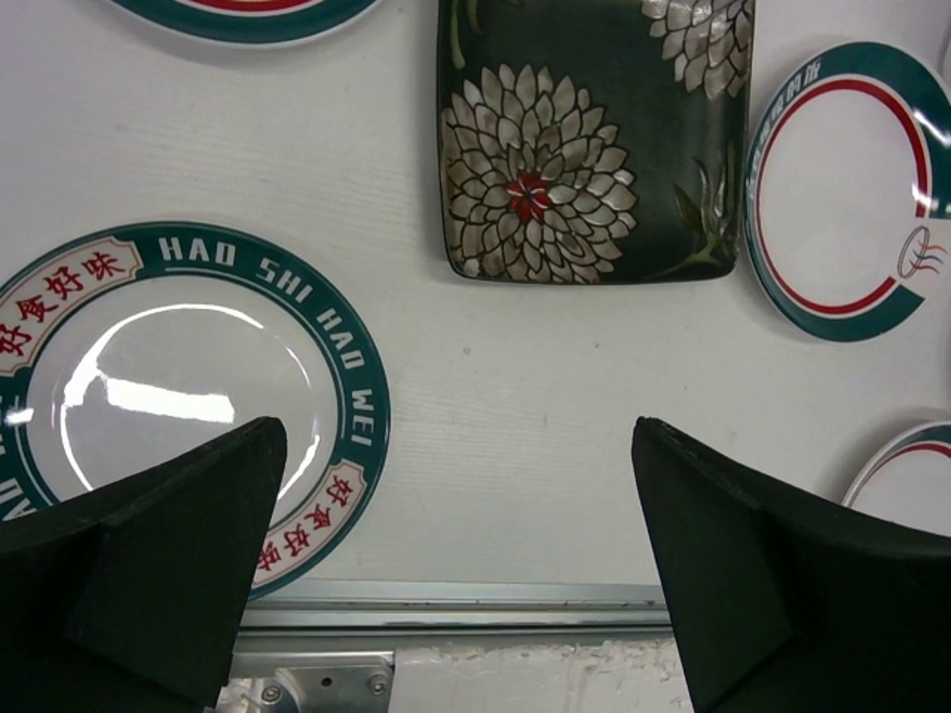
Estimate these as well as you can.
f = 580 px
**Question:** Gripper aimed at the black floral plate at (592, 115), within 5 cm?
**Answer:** No.

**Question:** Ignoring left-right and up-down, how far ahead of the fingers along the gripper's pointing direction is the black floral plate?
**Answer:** 23.9 cm.

